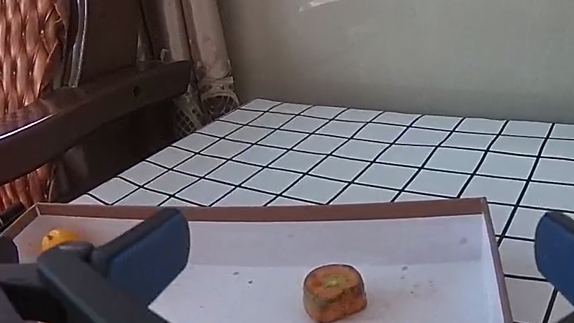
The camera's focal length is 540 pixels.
estimated width of the brownish fruit chunk near 334,290 = 1.3 in
measured depth of the brownish fruit chunk near 334,290 = 10.7 in
